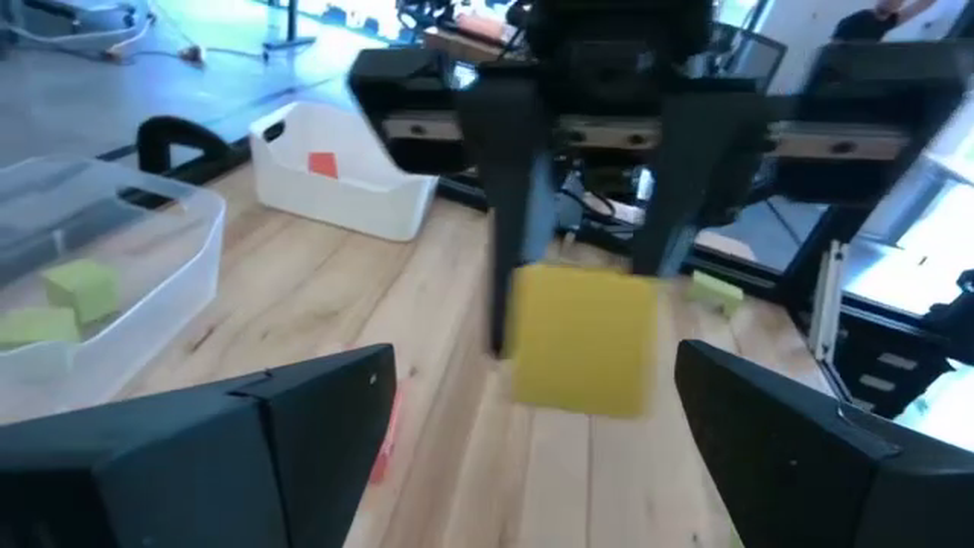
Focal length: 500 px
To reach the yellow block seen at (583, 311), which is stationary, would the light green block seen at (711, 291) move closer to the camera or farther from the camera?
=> closer
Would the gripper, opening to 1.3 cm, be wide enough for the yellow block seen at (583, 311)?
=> No
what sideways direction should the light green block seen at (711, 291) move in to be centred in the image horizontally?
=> left
